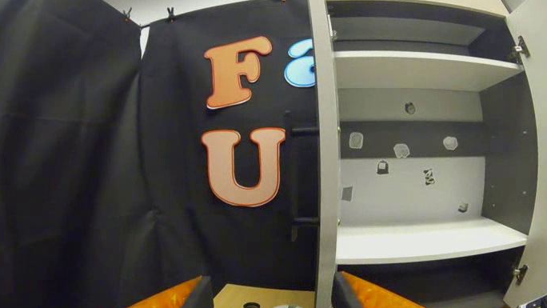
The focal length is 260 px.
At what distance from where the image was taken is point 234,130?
95.6 centimetres

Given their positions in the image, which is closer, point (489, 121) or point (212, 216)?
point (489, 121)

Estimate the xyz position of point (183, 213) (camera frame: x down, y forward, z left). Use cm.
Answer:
(27.8, 98.9, 37.3)

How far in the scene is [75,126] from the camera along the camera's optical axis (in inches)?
26.74

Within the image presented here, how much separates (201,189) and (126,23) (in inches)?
37.41

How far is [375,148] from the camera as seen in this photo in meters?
0.714

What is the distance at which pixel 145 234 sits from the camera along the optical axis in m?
0.893

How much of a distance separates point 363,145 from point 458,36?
49.5 centimetres

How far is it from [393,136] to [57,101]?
3.562ft

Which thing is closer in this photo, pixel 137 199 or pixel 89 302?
pixel 89 302

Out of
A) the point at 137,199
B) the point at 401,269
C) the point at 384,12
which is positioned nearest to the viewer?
the point at 384,12

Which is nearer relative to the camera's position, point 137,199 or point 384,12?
point 384,12

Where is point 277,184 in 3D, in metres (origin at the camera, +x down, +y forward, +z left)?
(0.128, 0.941, -0.014)

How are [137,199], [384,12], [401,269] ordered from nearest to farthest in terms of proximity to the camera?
1. [384,12]
2. [401,269]
3. [137,199]

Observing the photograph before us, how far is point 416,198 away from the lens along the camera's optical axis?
68.4cm

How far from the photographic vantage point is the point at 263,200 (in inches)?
37.49

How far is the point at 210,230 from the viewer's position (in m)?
0.991

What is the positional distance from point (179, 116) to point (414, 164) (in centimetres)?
88.5

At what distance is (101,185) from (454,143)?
121.2 centimetres

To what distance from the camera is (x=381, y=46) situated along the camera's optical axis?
2.222 ft

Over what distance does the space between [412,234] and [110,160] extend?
102.6 cm

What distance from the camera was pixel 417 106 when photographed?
68.3 cm

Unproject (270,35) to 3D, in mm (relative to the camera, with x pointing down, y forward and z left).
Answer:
(-539, 927, 10)
